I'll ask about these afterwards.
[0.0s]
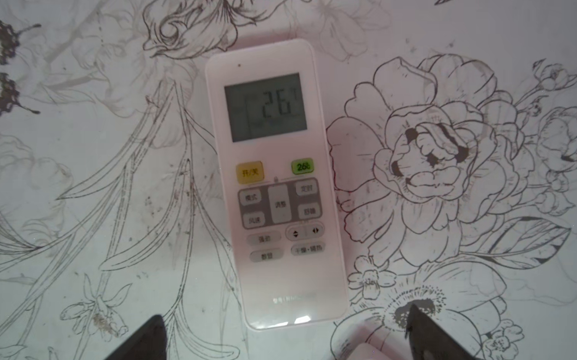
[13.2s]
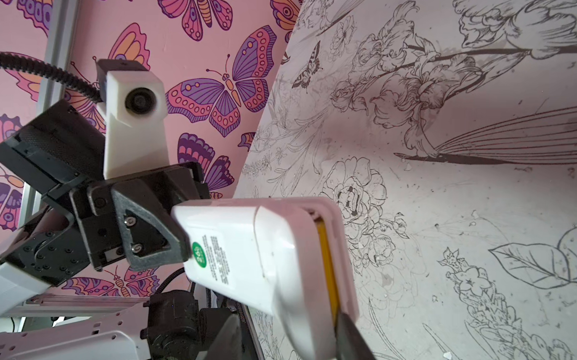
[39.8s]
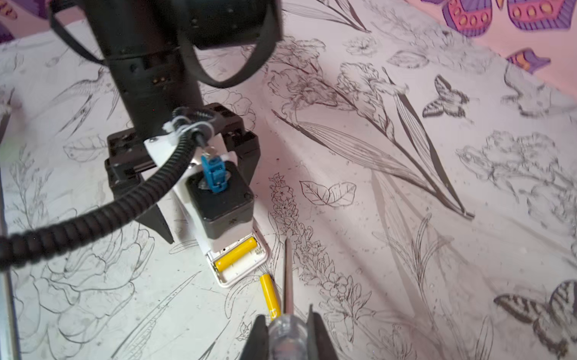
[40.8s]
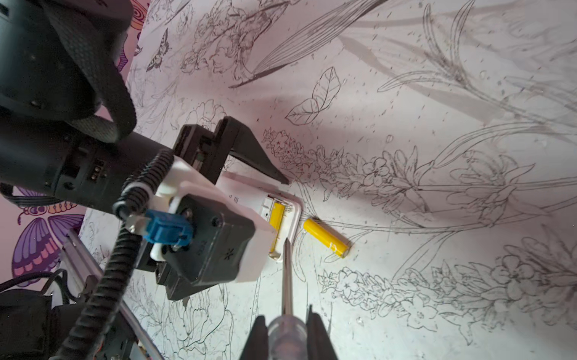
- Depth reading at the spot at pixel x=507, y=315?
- 145 millimetres
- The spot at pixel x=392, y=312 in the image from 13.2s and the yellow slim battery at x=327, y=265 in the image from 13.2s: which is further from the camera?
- The spot at pixel x=392, y=312 in the image from 13.2s
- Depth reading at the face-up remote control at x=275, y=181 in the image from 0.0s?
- 130 millimetres
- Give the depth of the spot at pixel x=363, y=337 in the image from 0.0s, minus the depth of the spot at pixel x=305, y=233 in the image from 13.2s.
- 59 millimetres
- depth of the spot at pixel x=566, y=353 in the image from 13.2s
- 145 millimetres
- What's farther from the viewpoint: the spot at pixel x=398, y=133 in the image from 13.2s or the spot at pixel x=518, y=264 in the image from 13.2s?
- The spot at pixel x=398, y=133 in the image from 13.2s
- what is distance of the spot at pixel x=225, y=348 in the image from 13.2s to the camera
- 75 millimetres
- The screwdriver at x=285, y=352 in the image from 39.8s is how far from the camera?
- 74 millimetres
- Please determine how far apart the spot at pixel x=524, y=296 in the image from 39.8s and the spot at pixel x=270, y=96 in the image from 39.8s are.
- 359 millimetres
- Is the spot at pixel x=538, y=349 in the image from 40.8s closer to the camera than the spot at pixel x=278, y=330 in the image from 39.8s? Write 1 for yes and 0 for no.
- 0
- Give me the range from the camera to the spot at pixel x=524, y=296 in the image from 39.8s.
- 245 millimetres
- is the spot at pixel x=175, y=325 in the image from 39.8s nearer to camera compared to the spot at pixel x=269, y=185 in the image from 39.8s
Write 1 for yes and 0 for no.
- 1
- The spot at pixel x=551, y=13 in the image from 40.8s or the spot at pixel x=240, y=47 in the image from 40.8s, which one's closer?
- The spot at pixel x=551, y=13 in the image from 40.8s
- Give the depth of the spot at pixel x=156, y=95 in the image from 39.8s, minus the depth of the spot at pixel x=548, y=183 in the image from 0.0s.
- 38 millimetres
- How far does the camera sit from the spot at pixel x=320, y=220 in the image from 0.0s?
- 130 millimetres
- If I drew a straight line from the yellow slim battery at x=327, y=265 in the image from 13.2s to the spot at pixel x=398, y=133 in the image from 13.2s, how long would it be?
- 221 millimetres
